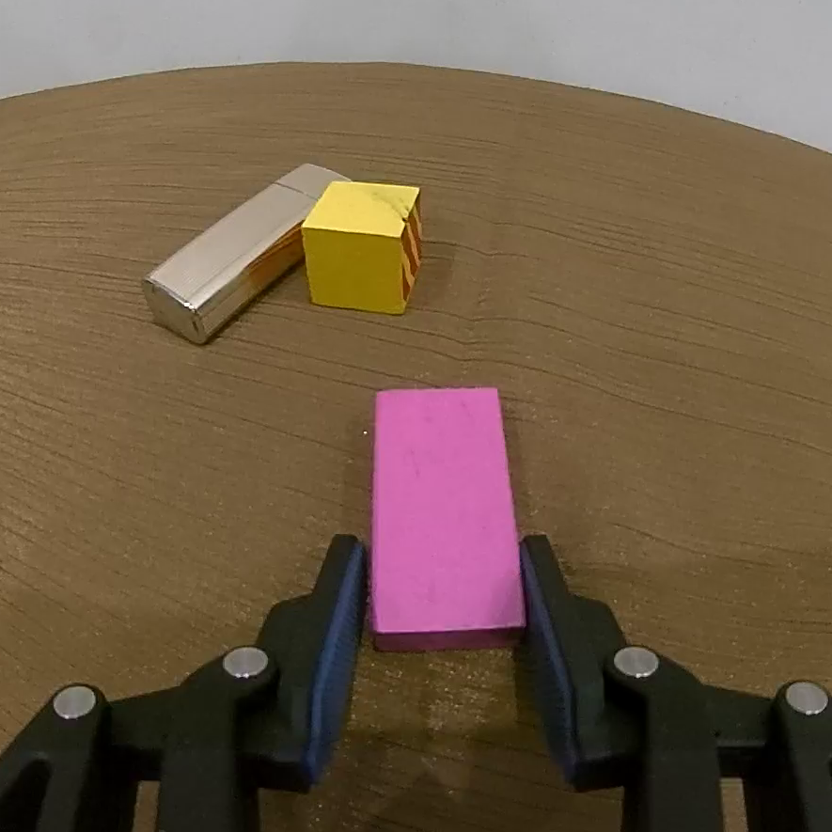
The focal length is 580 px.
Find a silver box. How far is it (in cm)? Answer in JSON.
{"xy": [229, 263], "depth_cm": 16.3}
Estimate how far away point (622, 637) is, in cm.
8.3
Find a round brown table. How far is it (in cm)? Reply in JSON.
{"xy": [773, 334], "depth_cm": 16.4}
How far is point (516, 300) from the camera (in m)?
0.173
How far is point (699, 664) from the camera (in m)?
0.103
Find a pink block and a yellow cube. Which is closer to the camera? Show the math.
Pink block: at (441, 503), depth ≈ 12.0 cm
Yellow cube: at (361, 259), depth ≈ 15.7 cm
Compare the depths: 12.0 < 15.7
Closer: pink block
